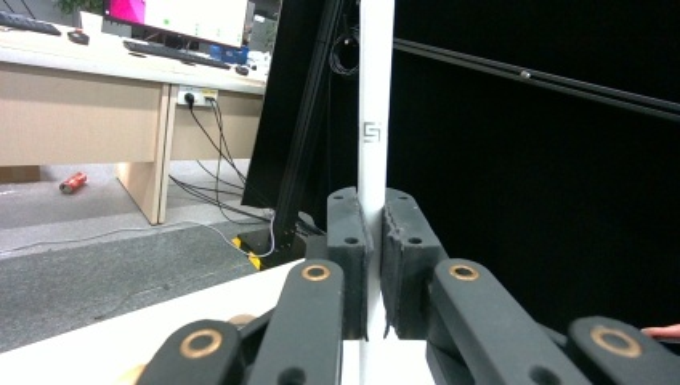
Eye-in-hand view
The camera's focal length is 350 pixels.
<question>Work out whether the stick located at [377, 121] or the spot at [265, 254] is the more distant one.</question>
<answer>spot at [265, 254]</answer>
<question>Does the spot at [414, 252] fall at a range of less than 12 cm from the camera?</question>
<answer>Yes.</answer>
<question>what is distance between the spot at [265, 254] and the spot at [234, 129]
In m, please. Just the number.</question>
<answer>0.612</answer>
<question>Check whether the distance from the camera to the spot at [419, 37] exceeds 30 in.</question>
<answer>Yes.</answer>
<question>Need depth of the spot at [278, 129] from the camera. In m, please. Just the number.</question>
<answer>1.495</answer>
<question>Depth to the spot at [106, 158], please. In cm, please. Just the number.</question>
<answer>139.7</answer>
